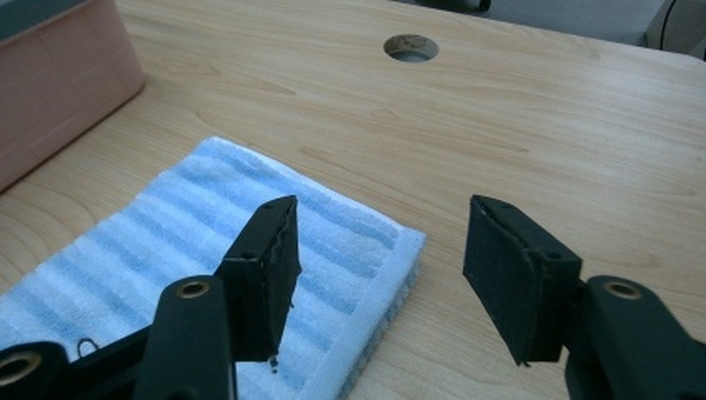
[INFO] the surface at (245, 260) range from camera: 0.069 m.
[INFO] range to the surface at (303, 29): 0.347 m.
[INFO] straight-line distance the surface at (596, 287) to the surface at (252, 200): 0.163 m.
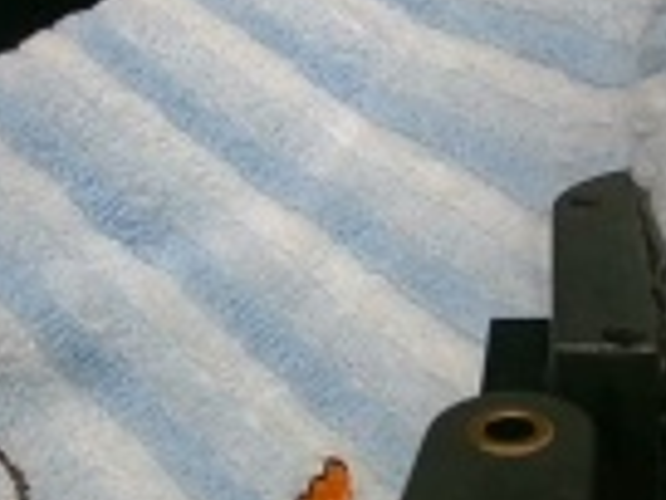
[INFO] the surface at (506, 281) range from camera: 0.131 m.
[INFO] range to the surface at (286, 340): 0.140 m.
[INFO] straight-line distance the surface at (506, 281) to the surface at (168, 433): 0.044 m.
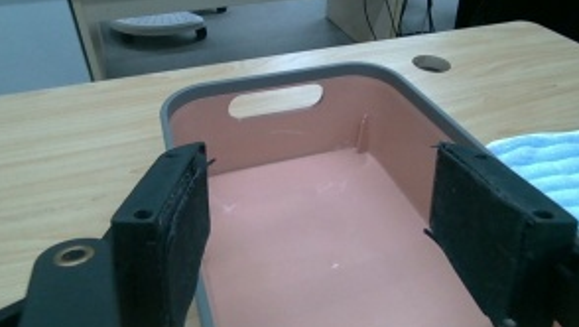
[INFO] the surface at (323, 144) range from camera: 0.398 m.
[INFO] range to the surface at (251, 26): 2.049 m.
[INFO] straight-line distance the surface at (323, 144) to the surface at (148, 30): 1.654 m.
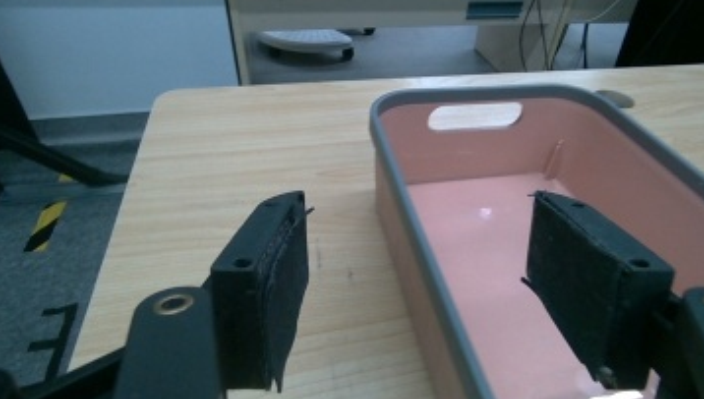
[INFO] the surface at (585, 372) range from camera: 0.247 m.
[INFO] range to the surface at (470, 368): 0.159 m.
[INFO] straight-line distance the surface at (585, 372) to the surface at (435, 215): 0.152 m.
